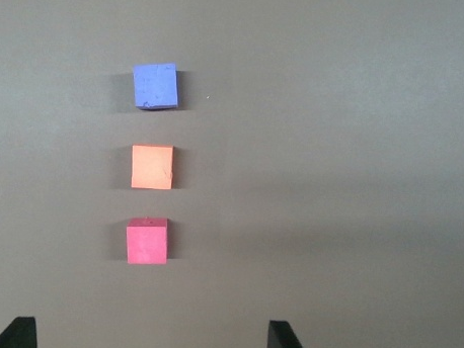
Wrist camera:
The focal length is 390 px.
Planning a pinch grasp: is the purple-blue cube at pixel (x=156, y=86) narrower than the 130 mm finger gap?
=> Yes.
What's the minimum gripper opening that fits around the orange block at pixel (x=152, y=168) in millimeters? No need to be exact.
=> Roughly 60 mm.
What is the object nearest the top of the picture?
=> It is a blue cube.
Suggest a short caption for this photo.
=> Three coloured cubes on grey
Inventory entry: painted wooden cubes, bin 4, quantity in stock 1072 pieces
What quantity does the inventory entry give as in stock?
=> The entry gives 1072 pieces in stock.
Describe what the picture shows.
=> A blue, an orange and a pink cube sit in a column on a plain grey surface, with two dark gripper tips showing at the bottom edge.
